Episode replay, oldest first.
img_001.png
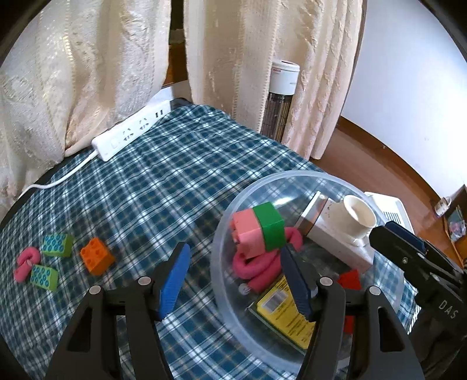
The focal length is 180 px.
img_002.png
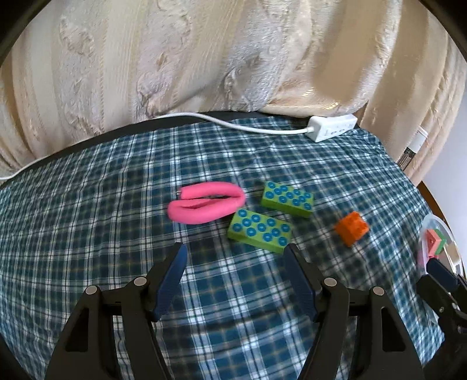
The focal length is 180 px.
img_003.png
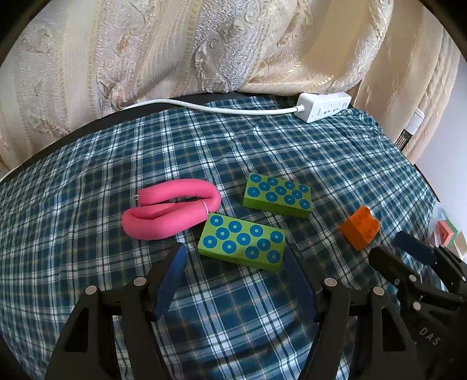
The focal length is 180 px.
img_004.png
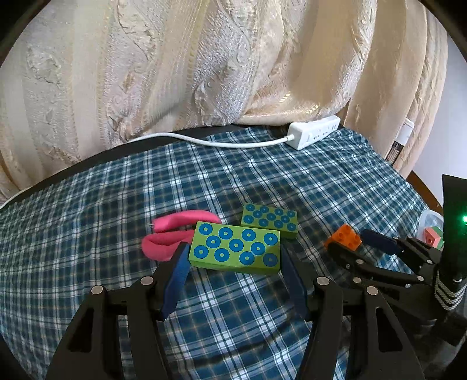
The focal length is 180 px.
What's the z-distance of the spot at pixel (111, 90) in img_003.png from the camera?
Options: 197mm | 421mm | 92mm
197mm
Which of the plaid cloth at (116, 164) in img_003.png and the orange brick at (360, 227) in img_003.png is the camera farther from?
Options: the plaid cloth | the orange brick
the plaid cloth
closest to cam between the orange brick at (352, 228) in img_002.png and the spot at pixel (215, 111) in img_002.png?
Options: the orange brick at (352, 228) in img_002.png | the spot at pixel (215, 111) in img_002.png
the orange brick at (352, 228) in img_002.png
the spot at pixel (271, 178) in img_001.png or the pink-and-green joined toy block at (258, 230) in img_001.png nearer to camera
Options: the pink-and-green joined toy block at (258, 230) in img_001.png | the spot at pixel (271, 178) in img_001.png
the pink-and-green joined toy block at (258, 230) in img_001.png
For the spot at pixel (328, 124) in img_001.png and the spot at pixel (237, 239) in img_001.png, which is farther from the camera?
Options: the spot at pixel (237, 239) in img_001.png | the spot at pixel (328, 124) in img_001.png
the spot at pixel (328, 124) in img_001.png
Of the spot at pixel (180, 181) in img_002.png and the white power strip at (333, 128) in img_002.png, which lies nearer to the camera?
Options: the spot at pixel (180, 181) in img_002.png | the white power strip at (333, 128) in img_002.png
the spot at pixel (180, 181) in img_002.png
